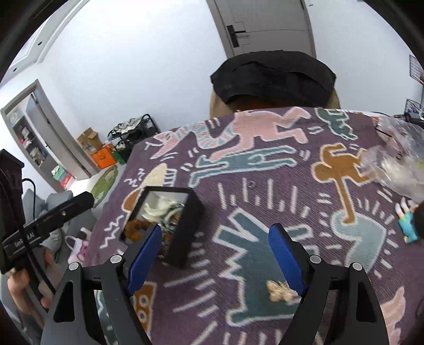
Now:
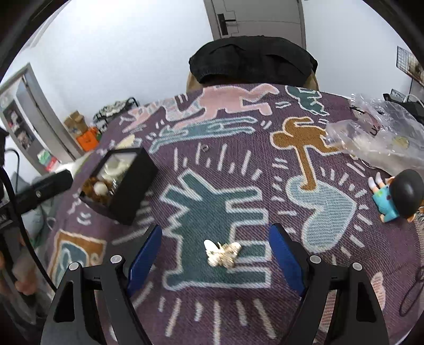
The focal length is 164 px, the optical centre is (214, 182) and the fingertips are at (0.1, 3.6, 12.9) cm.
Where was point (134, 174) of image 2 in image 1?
[185, 217]
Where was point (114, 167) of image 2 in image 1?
[154, 204]
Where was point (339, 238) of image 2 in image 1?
[373, 263]
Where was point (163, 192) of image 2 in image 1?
[216, 232]
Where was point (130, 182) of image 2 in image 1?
[183, 227]
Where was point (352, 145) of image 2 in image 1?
[383, 174]
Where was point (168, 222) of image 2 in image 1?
[227, 264]
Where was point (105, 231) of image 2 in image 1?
[153, 272]
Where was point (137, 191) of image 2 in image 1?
[188, 233]
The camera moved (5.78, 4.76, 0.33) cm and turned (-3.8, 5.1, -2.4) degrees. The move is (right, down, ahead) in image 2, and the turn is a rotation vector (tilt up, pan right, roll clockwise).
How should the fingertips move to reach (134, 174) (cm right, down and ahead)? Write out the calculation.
Match in image 1: (185, 217)
Lens distortion: too large to triangulate
Estimated depth: about 22.6 cm
Right of the camera: about -12.1 cm
Down from the camera: about -1.2 cm
Offset = (right, down, depth) - fingertips = (-12.1, -1.2, 22.6) - (0.1, 3.6, 12.9) = (-12.2, -4.8, 9.7) cm
Between the fingers? no
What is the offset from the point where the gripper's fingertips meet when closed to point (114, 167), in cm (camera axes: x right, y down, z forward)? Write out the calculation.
Match in image 1: (154, 204)
Lens distortion: too large to triangulate
Estimated depth: about 28.5 cm
Right of the camera: about -20.2 cm
Down from the camera: about -3.1 cm
Offset = (right, down, depth) - fingertips = (-20.2, -3.1, 28.5) - (0.1, 3.6, 12.9) = (-20.3, -6.7, 15.6) cm
Between the fingers? no
